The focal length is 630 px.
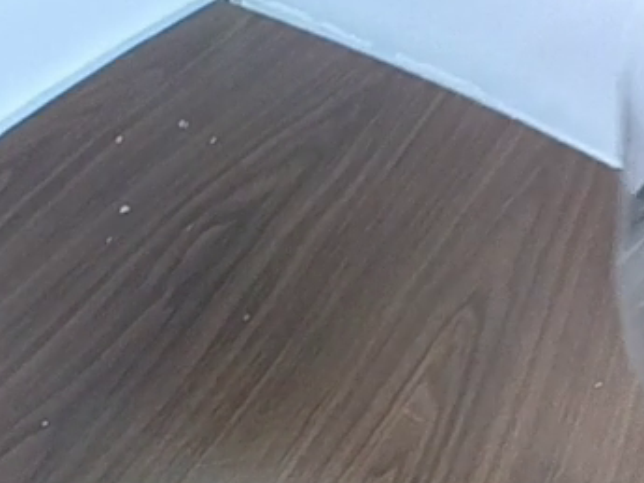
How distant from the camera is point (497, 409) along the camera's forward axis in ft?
1.271

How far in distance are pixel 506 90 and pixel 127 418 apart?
51.7cm

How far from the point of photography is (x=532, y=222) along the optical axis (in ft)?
1.672

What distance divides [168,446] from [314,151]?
0.285 metres

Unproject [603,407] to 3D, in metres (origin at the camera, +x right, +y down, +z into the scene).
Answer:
(0.194, 0.115, 0.393)

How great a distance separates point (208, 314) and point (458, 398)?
174 millimetres

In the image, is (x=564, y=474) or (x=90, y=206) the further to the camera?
(x=90, y=206)

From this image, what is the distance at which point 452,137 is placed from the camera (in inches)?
22.70

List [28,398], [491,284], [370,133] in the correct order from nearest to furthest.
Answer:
[28,398] < [491,284] < [370,133]

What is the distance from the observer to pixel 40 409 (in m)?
0.350

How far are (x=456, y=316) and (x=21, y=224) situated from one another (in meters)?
0.332

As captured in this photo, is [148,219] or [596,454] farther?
[148,219]

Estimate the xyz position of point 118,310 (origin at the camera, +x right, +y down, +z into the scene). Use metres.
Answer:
(-0.137, 0.046, 0.406)

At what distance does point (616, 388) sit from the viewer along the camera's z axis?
0.404m

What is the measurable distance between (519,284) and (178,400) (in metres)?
0.264

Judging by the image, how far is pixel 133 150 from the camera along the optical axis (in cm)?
51.4

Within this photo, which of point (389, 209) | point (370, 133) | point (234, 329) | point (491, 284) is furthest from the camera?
point (370, 133)

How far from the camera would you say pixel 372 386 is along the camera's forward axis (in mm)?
389

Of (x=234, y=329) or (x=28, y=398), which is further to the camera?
(x=234, y=329)

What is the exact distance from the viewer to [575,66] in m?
0.595

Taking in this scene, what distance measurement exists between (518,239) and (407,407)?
186mm

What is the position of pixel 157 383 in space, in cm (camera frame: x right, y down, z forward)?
(-10.2, 8.7, 37.4)

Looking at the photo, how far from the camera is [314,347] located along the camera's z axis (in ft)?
1.331
